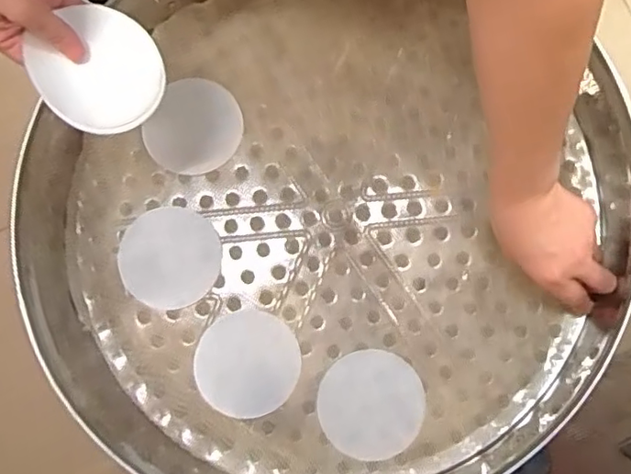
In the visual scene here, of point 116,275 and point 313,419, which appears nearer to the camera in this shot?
point 313,419

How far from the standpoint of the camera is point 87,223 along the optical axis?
0.577 m

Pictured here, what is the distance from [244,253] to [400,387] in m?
0.193

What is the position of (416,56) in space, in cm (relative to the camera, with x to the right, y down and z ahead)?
(10.3, -18.2, 56.7)

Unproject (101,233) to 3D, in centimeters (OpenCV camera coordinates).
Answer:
(-20.4, -0.4, 57.5)

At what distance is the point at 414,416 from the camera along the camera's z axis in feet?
1.676

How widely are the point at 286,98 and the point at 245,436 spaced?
322 mm

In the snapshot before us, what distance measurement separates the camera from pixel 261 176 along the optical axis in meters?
0.568

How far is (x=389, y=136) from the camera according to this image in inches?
22.02

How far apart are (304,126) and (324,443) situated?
29.7cm

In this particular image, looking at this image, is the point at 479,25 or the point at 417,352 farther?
the point at 417,352

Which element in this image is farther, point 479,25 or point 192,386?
point 192,386

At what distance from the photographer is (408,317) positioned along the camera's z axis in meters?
0.530

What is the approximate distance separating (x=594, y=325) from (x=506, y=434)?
12.7cm

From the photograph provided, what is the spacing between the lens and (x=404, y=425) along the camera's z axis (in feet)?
1.676

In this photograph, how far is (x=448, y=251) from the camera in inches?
21.15

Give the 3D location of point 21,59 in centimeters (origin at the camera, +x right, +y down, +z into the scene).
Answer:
(-21.6, -13.2, 44.3)

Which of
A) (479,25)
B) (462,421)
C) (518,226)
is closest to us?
(479,25)

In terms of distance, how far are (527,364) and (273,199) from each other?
0.284 metres

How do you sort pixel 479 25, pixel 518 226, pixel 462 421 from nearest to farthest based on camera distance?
1. pixel 479 25
2. pixel 518 226
3. pixel 462 421

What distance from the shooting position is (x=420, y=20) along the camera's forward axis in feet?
1.878

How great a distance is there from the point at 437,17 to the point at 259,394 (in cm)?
40.5

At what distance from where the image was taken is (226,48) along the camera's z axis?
23.16 inches
